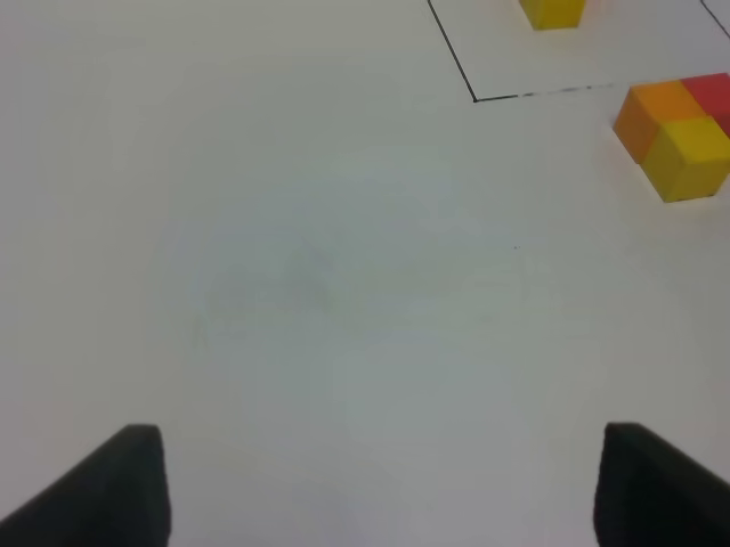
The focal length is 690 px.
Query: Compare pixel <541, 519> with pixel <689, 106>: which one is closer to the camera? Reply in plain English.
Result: Pixel <541, 519>, I think.
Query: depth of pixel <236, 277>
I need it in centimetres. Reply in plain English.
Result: Pixel <236, 277> sits about 43.2 centimeters away.
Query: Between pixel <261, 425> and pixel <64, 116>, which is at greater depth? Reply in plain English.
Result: Pixel <64, 116> is more distant.
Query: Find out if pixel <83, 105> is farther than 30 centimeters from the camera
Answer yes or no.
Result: yes
